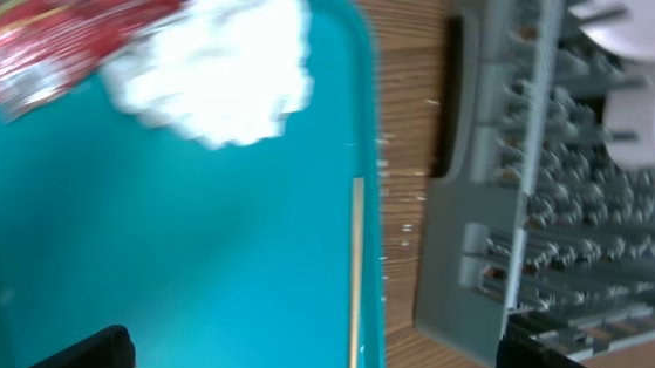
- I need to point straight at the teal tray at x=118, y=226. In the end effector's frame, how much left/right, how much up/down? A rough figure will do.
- It's 14 centimetres to the left and 6 centimetres down in the gripper's frame.
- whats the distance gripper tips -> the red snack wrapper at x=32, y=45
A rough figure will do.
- Close to 25 centimetres.
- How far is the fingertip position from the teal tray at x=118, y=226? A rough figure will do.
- Estimated at 23 centimetres.
